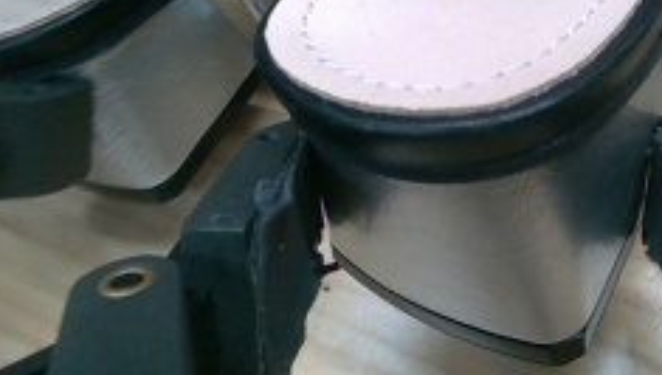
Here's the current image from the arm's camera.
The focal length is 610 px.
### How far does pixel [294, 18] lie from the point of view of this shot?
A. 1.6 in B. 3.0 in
B

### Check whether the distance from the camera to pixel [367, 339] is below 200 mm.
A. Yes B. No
A

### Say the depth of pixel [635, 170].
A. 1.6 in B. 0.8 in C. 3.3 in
C

